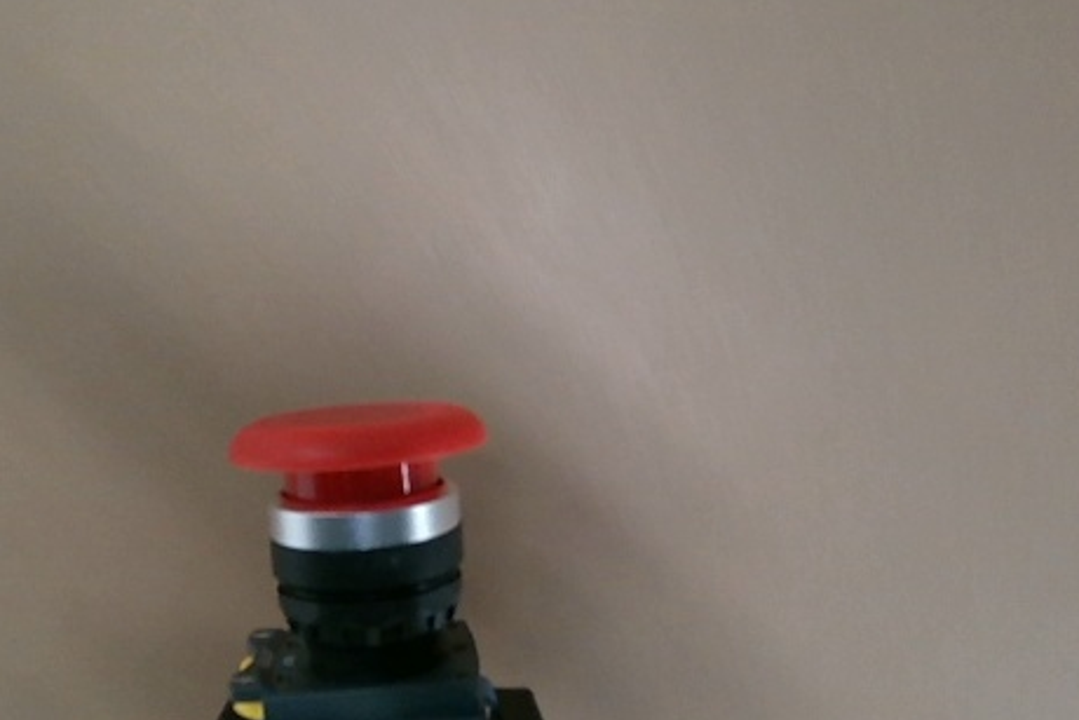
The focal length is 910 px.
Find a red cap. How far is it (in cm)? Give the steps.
Pixel: (371, 453)
Edges: (236, 464), (472, 449)
Size in the image = √((472 - 236)² + (464 - 449)²) = 236 px
Physical size ≈ 3.7 cm
Distance = focal length · physical size / size in the image = 910 · 3.7 / 236 = 14.3 cm
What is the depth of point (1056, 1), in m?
0.223
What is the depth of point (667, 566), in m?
0.240
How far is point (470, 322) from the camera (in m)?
0.233
